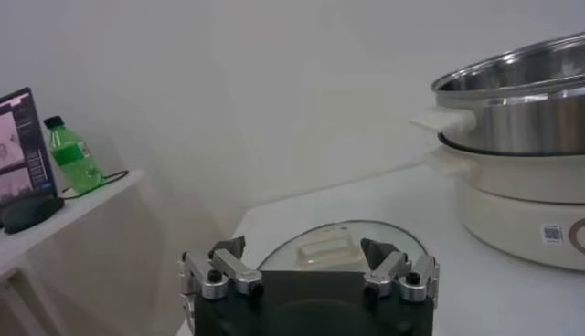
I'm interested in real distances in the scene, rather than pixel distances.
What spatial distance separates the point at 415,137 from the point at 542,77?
0.275 m

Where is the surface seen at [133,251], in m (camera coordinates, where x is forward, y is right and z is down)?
(0.946, -0.508, 0.261)

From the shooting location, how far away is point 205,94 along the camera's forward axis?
2.419ft

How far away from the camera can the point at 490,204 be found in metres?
0.375

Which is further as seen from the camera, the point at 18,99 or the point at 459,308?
the point at 18,99

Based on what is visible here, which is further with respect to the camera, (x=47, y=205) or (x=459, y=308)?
(x=47, y=205)

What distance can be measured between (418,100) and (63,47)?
872 millimetres

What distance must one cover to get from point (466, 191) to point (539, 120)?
14.2 cm

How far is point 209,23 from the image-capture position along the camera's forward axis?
676 millimetres

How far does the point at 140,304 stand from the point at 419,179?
990mm

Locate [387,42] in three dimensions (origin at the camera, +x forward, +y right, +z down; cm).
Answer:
(64.0, 19.9, -27.1)

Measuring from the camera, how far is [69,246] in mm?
979

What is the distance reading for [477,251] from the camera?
1.354ft

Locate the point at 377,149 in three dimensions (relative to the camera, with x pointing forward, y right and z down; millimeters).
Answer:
(727, 203, -48)

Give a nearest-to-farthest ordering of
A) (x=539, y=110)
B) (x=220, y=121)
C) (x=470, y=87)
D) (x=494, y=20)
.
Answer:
(x=539, y=110) → (x=470, y=87) → (x=494, y=20) → (x=220, y=121)

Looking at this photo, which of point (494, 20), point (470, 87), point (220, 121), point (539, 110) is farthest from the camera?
point (220, 121)

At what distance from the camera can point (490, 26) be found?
60.0 cm

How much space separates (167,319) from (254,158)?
0.694m

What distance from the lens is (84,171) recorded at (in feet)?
2.069

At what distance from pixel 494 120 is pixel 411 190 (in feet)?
1.032

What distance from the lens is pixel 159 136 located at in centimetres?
79.3

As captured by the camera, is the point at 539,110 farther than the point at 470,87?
No

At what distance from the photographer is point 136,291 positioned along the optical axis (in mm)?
1007
